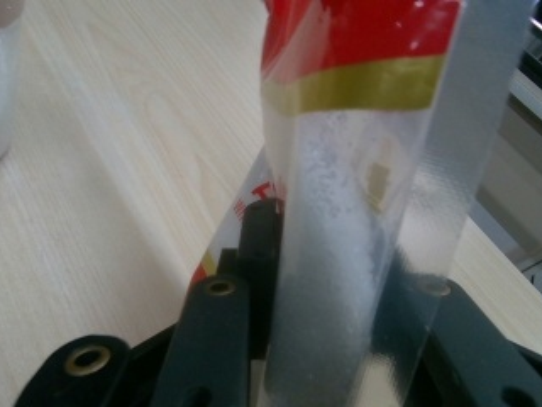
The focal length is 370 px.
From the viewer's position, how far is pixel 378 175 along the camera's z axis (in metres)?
0.06

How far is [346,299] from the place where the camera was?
61mm

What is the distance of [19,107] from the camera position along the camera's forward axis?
21.4 cm

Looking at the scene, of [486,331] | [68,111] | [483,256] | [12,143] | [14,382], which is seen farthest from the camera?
[483,256]

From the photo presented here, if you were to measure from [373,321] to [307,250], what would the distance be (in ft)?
0.05

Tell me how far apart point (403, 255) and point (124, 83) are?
0.27 meters

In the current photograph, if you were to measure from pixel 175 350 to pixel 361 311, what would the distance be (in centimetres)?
3.1

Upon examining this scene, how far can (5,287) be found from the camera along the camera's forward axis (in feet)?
0.50

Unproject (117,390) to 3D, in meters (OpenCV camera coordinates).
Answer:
(-0.023, 0.028, 0.056)

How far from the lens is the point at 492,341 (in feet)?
0.20

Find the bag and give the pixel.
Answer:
(361,83)

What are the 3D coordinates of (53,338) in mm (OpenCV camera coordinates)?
(-89, 55, 150)

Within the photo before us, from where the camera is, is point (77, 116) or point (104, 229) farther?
point (77, 116)

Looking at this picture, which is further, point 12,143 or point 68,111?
point 68,111

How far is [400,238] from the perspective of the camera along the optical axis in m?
0.06

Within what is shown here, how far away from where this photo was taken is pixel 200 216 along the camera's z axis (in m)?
0.23

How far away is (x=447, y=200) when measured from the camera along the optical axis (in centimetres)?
5.6
